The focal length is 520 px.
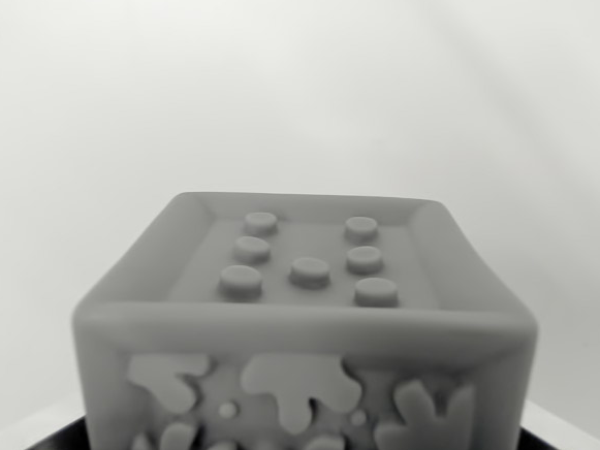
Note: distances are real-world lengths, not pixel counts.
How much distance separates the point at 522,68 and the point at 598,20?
3.5 centimetres

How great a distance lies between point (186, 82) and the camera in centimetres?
22.1

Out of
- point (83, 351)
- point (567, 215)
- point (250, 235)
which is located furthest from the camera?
point (567, 215)

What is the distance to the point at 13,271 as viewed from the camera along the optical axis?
0.809 ft

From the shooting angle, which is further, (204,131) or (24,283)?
(24,283)

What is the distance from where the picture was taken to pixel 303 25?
0.21 meters

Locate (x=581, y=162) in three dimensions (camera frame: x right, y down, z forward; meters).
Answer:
(0.124, -0.028, 0.230)

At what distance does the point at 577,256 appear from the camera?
0.24 meters

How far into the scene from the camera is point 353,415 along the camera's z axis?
7.3 centimetres

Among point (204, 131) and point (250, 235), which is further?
point (204, 131)

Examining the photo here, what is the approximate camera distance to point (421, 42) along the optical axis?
0.22 meters

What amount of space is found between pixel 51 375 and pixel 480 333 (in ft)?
0.82

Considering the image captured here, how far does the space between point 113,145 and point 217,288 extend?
6.78 inches

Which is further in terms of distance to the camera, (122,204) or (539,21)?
(122,204)

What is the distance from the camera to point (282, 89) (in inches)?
8.74

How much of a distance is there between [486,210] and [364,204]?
0.15 metres

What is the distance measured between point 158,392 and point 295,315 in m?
0.02

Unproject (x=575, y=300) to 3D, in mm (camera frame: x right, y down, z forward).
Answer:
(131, 36, 249)

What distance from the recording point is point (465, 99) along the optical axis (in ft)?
0.73

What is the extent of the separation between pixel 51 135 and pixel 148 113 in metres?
0.04

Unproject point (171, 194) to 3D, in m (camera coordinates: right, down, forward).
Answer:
(-0.057, -0.014, 0.236)

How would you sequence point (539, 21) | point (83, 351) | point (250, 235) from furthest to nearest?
point (539, 21) > point (250, 235) > point (83, 351)

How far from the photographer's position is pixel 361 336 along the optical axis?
0.227 ft
